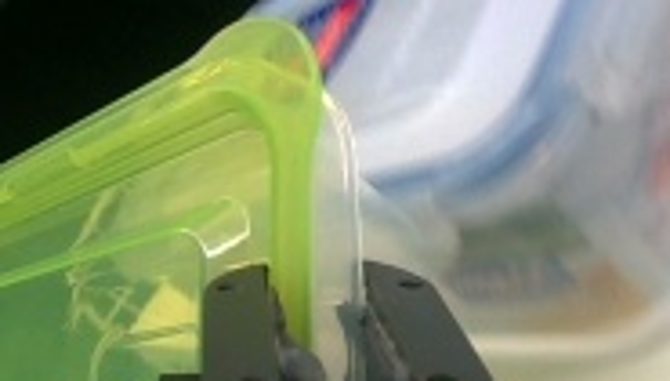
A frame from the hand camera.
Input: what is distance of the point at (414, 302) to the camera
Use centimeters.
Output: Roughly 9.9 cm
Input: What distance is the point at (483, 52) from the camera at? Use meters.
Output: Roughly 0.168 m
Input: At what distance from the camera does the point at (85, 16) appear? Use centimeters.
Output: Roughly 125.7 cm
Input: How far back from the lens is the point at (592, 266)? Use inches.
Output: Roughly 6.5 in
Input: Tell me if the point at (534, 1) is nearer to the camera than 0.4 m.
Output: Yes
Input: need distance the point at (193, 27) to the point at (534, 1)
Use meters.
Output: Roughly 1.267 m
